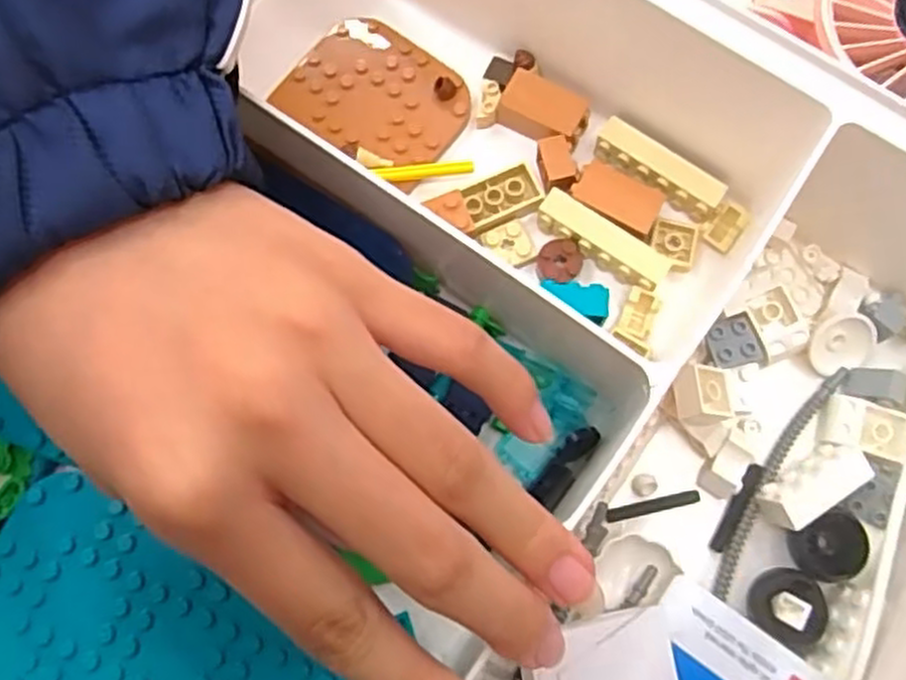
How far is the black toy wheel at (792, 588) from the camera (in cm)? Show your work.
Edges: (751, 583), (826, 630)
Actual span ≈ 2.7 cm
Apparent span = √((826 − 751)² + (630 − 583)²) = 89 px
Focal length ≈ 780 px
Depth = focal length × actual span / apparent span = 780 × 2.7 / 89 = 23.7 cm
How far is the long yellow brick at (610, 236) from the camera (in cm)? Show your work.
Edges: (541, 202), (664, 279)
Actual span ≈ 5.0 cm
Apparent span = √((664 − 541)² + (279 − 202)²) = 145 px
Depth = focal length × actual span / apparent span = 780 × 5.0 / 145 = 26.9 cm
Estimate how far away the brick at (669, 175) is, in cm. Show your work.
Edges: (599, 128), (719, 208)
Actual span ≈ 5.0 cm
Apparent span = √((719 − 599)² + (208 − 128)²) = 144 px
Depth = focal length × actual span / apparent span = 780 × 5.0 / 144 = 27.1 cm
